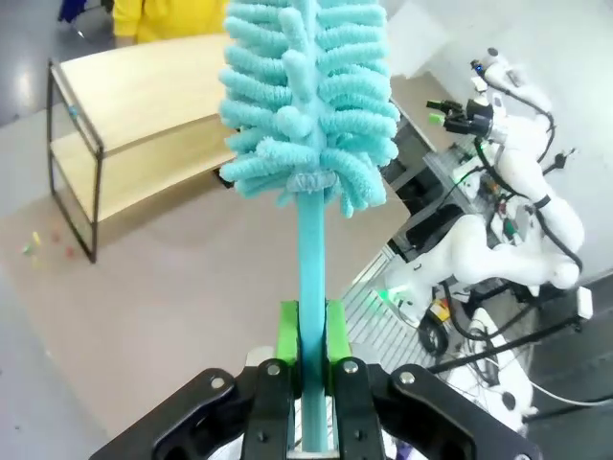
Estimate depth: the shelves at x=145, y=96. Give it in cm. 44.5
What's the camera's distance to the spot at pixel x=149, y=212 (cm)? 73.6
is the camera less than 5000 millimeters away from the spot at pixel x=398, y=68 Yes.
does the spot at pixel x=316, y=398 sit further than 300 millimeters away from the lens No.
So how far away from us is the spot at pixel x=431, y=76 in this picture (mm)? 2721
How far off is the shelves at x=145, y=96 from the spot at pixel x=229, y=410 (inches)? 19.0
